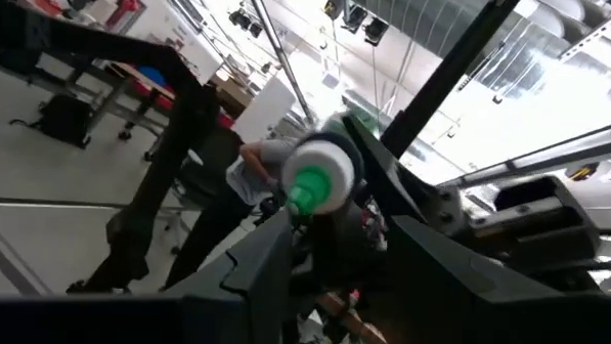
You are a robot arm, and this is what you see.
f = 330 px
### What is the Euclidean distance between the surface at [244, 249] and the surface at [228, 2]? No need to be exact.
571 centimetres

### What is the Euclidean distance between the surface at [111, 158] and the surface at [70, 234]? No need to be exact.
196 centimetres

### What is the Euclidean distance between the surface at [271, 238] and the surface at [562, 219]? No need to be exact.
14 centimetres

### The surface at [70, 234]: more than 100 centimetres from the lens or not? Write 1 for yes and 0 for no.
1

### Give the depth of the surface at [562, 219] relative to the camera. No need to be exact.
15 centimetres

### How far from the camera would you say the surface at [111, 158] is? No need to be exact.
390 centimetres

